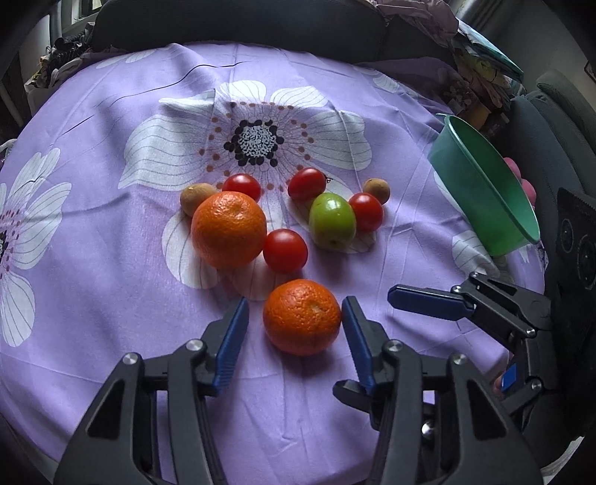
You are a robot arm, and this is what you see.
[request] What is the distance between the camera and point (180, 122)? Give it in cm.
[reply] Around 15.7 cm.
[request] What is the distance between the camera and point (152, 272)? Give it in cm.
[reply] Around 10.4 cm.
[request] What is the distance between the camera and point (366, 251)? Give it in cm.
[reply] Around 17.4 cm.
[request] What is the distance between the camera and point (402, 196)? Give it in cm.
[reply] Around 20.7 cm.
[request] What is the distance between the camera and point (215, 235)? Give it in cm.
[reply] Around 11.1 cm.
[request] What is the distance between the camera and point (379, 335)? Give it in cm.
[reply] Around 8.6 cm.
